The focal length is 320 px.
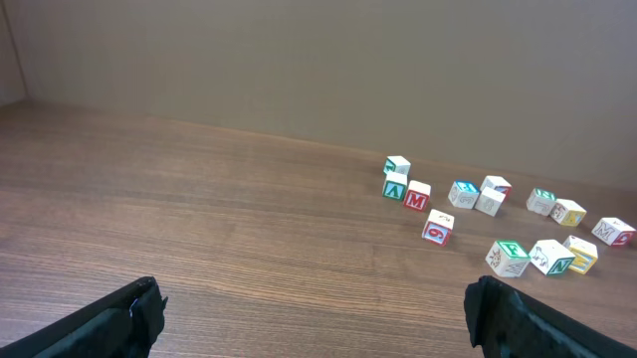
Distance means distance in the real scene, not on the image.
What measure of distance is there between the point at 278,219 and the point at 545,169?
559 millimetres

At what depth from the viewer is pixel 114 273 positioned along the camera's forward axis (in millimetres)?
288

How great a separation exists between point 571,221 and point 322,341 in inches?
17.78

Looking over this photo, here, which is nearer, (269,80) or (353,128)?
(269,80)

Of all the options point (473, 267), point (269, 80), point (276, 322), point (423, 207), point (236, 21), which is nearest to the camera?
point (276, 322)

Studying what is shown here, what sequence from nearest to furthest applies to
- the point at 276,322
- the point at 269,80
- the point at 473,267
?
the point at 276,322
the point at 473,267
the point at 269,80

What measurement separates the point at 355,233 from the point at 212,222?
0.559ft

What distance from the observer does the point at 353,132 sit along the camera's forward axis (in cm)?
61.0

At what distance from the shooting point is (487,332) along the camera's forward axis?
0.293ft

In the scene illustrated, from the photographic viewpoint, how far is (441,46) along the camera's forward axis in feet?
1.725

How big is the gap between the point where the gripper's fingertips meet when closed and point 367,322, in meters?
0.219

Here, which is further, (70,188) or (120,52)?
(120,52)

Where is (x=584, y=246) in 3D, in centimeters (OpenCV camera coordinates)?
(33.0, 8.3, 39.7)

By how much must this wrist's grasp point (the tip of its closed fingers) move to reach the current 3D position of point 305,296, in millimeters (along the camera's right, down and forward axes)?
(-12, 76, 206)

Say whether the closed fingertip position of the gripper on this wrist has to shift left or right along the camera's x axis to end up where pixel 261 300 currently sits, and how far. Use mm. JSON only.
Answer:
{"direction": "left", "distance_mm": 51}

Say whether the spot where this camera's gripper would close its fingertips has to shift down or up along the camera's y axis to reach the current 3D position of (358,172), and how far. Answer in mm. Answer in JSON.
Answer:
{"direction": "up", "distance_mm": 46}

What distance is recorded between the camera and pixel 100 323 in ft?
0.228

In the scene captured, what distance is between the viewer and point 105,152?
46.3 cm

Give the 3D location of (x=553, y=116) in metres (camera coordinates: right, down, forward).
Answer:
(0.426, -0.114, 0.579)

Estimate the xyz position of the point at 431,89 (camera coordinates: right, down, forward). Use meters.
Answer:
(0.196, -0.158, 0.562)

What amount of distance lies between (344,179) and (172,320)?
12.54 inches

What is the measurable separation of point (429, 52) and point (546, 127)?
27.1 cm

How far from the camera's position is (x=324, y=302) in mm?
300

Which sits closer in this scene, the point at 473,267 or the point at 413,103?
the point at 473,267

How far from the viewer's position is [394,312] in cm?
30.3

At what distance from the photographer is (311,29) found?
519mm

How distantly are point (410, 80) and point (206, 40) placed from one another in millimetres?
350
